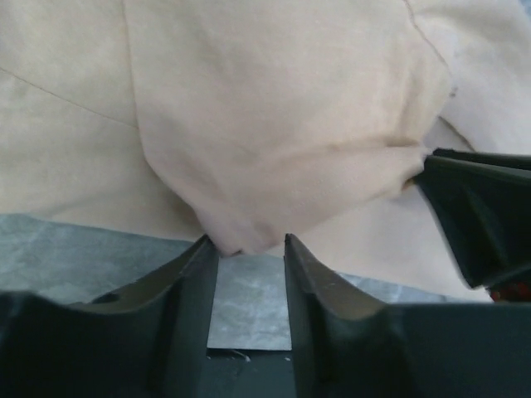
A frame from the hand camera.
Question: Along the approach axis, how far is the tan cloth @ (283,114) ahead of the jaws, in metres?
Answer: 0.076

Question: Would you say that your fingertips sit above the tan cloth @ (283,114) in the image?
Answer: No

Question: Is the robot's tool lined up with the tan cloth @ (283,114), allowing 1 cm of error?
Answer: No

